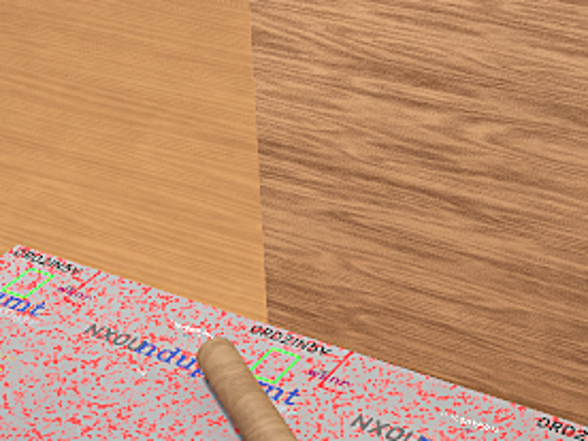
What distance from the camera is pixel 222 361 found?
86.6 cm

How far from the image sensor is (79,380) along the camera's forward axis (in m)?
0.897

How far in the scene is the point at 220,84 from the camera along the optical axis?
9.359 feet

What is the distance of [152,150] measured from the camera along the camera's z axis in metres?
2.629

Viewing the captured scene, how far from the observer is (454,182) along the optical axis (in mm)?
1223

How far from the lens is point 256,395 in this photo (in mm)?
836
